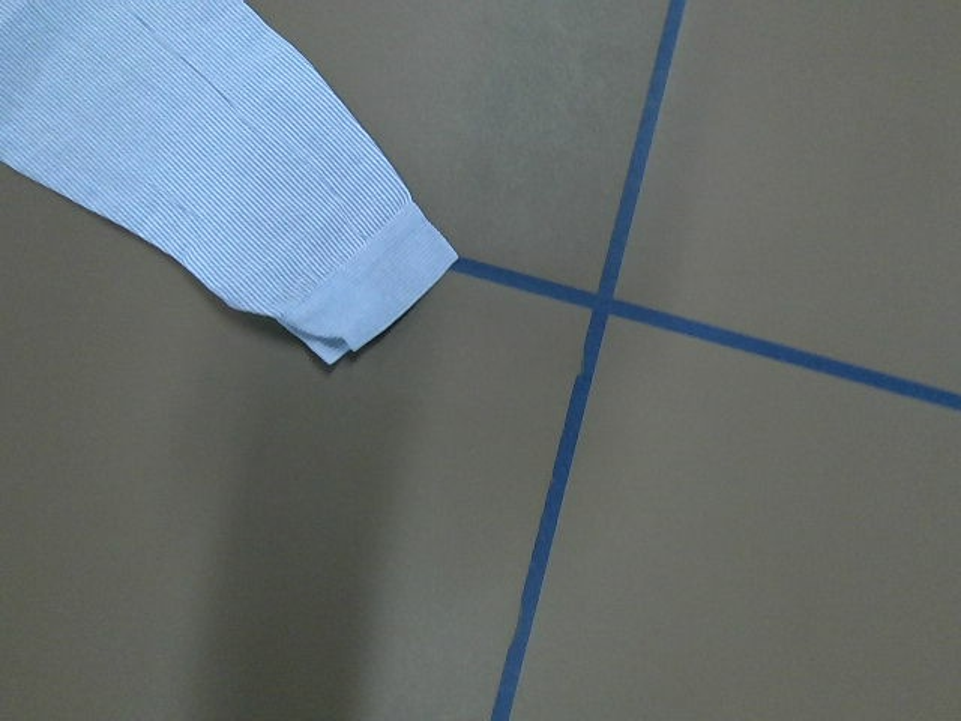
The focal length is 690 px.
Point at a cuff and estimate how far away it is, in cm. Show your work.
Pixel: (406, 259)
Edge pixels: (307, 345), (437, 231)
Span in the image = √((437 - 307)² + (345 - 231)²) = 173 px
Real span ≈ 10.2 cm
Distance = focal length · real span / span in the image = 690 · 10.2 / 173 = 40.7 cm
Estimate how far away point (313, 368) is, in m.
0.408
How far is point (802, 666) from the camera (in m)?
0.406
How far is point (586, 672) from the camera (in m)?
0.398
